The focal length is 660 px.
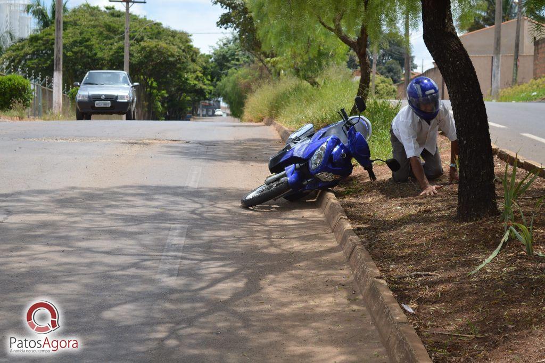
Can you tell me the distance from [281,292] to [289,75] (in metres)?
21.1

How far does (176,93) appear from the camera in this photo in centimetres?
6081

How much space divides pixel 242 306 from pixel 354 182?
494 centimetres

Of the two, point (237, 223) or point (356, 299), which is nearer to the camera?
point (356, 299)

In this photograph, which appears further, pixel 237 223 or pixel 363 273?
pixel 237 223

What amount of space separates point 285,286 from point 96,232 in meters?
2.25

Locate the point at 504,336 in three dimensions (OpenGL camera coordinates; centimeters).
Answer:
(133, -89, -382)

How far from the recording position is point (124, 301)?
4.70m

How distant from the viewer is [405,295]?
4.74 metres

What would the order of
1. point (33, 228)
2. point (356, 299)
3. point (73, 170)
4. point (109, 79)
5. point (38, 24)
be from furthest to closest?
point (38, 24), point (109, 79), point (73, 170), point (33, 228), point (356, 299)

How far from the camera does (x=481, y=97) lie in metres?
6.27

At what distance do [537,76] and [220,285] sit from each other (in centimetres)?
4111

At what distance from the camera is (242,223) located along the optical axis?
7.30m

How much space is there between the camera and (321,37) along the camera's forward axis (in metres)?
17.3

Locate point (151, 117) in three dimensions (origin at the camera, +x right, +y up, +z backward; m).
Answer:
(-10.14, 5.39, -55.56)

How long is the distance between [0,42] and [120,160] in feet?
172

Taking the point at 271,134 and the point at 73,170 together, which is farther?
the point at 271,134

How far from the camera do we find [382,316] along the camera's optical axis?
172 inches

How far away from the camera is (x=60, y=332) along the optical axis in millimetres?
4105

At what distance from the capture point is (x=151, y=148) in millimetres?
12836

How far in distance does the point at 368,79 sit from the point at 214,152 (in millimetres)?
4062

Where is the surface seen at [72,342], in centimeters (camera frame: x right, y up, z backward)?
(-120, -97, -399)

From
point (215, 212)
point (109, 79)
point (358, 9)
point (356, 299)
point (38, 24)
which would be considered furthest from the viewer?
point (38, 24)
